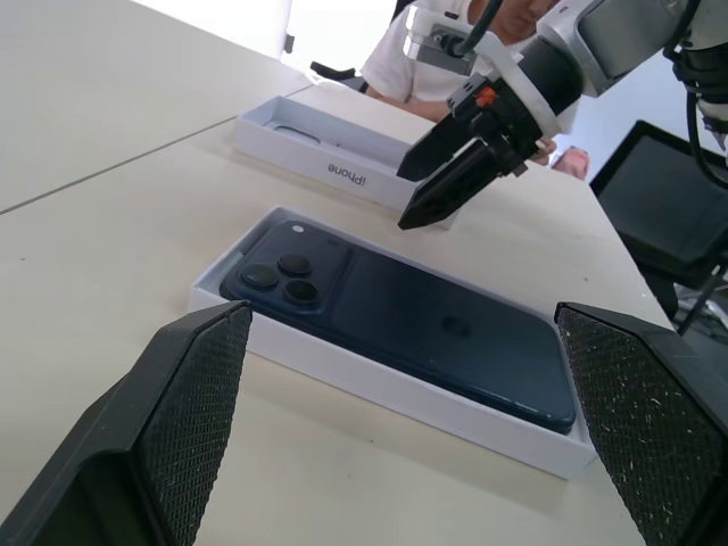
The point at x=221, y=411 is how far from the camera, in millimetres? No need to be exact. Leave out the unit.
85
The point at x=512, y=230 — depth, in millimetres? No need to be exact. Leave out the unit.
414
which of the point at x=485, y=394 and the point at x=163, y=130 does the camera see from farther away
point at x=163, y=130
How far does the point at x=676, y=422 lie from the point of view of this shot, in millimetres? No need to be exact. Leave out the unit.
63
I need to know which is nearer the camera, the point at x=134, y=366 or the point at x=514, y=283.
point at x=134, y=366
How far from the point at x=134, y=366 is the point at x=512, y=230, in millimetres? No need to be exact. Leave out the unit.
391
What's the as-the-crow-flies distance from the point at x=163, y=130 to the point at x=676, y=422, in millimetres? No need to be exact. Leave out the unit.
372
